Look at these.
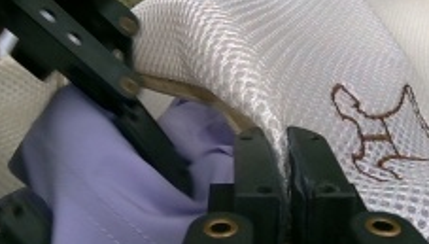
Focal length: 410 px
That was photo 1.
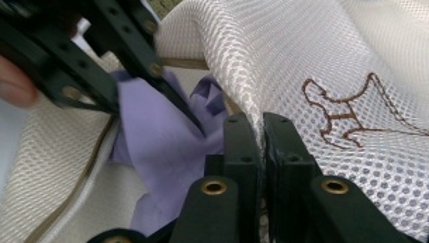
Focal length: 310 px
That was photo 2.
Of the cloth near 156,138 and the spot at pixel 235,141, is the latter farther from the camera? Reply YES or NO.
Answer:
NO.
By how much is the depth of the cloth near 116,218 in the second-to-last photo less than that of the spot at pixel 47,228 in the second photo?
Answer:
5.6 cm.
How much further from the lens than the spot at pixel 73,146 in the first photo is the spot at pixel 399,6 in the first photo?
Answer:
23.8 cm.
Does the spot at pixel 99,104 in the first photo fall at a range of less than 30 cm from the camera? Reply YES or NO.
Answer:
YES.
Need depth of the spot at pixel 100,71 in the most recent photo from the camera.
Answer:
14.4 cm.
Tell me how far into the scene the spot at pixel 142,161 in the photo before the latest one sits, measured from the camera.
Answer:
13.2 cm.
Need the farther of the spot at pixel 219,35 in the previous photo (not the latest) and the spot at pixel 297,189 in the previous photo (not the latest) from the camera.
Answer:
The spot at pixel 219,35 in the previous photo (not the latest).
